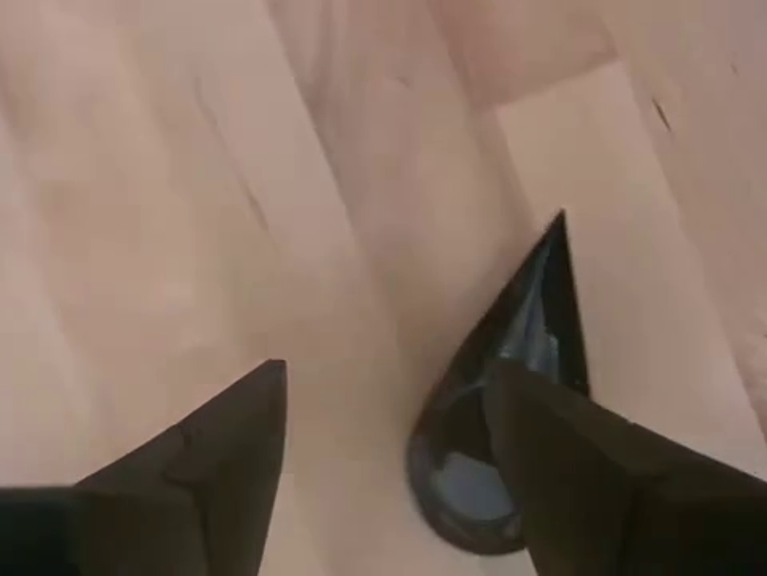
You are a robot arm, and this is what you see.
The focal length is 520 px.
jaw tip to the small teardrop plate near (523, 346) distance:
5.3 cm
